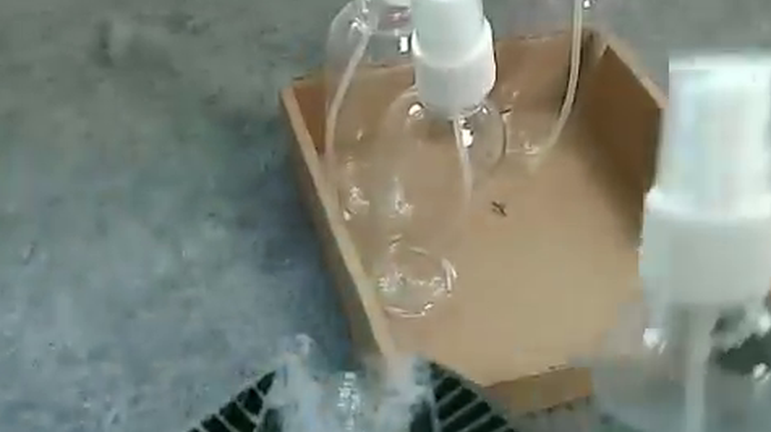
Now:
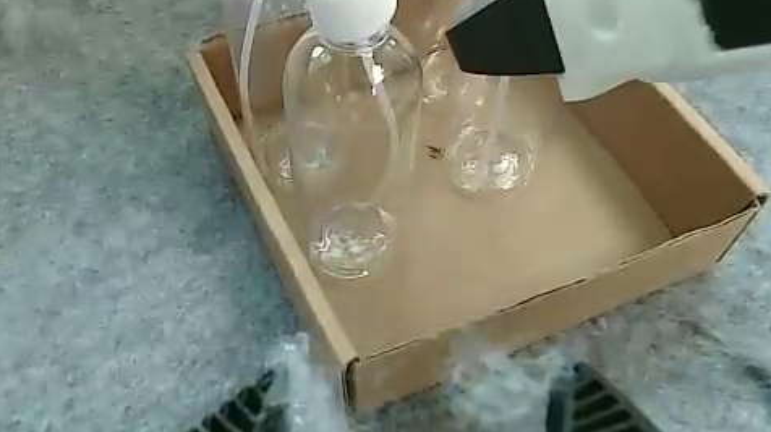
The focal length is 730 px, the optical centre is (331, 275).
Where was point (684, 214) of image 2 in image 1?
hidden
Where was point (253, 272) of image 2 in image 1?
[316, 297]
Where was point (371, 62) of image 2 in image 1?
[462, 127]
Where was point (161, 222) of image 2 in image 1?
[235, 239]
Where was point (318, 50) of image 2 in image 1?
[414, 108]
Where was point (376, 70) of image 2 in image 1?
[465, 134]
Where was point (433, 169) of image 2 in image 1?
[494, 224]
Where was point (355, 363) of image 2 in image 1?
hidden
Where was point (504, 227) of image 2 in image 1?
[557, 284]
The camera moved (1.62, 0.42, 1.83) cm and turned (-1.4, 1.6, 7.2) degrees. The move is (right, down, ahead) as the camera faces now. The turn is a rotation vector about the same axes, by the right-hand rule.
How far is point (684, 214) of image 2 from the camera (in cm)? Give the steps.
Match in image 1: hidden, so can't triangulate
Estimated depth: about 26.9 cm
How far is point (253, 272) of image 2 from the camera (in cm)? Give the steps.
Match in image 1: (316, 297)
Lens distortion: small
With the camera's turn undone = (316, 297) rotated by (1.4, -1.6, -7.2) degrees = (297, 282)
Disparity in x = 297 - 253 = 44 px
Pixels from centre = 297 - 331 = -34 px
Depth = (focal length * move right - pixels from centre * move ahead) / disparity = (730 * 1.62 - (-34) * 1.83) / 44 = (1182.6 - (-62.22)) / 44 = 1244.82 / 44 = 28.3 cm
